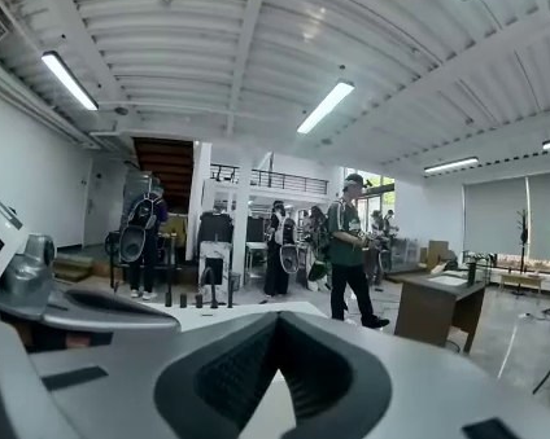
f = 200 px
Which is at less depth: the surface at column 223, row 294 or the surface at column 391, row 108? Reply in plain English. Answer: The closer one is the surface at column 391, row 108.
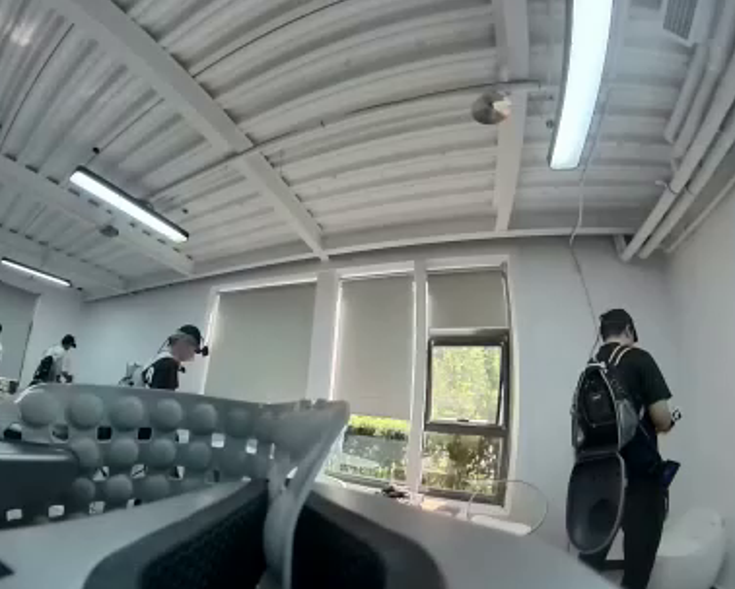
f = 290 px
Which is at less depth: the surface at column 461, row 308 or the surface at column 242, row 448? Reply in plain English. Answer: The closer one is the surface at column 242, row 448.
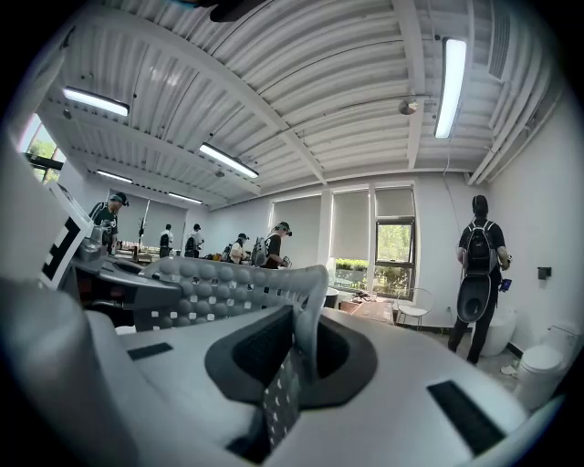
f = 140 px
Which is at less depth: the surface at column 307, row 217 or the surface at column 388, row 207? Reply in plain English. Answer: The closer one is the surface at column 388, row 207.
